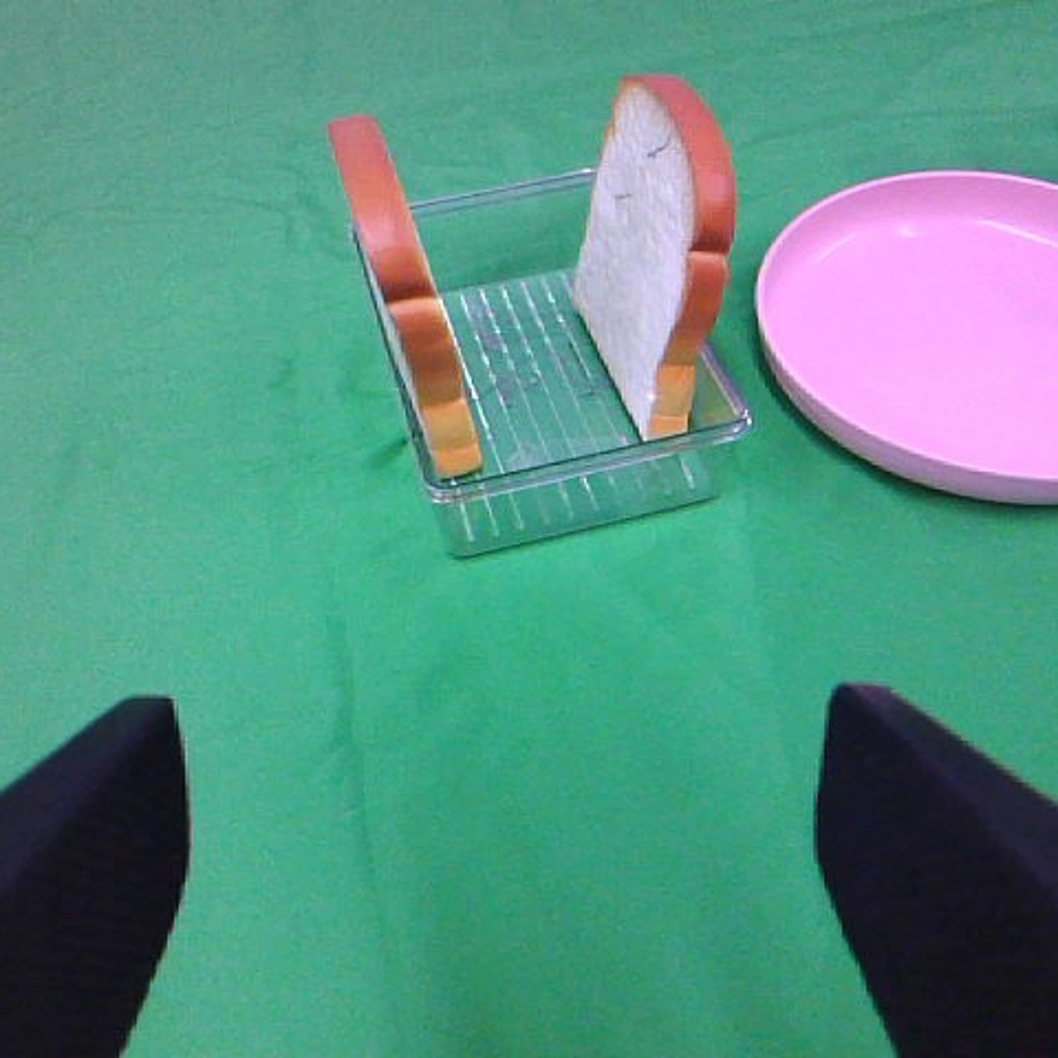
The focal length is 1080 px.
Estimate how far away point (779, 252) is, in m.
0.53
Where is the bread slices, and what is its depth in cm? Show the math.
Location: (662, 243)
Edge pixels: (624, 406), (690, 86)
Apparent span = √((690 − 624)² + (406 − 86)²) = 327 px
True span ≈ 13.8 cm
Distance = focal length × true span ÷ apparent span = 1080 × 13.8 ÷ 327 = 45.6 cm
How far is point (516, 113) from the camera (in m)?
0.68
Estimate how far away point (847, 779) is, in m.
0.11
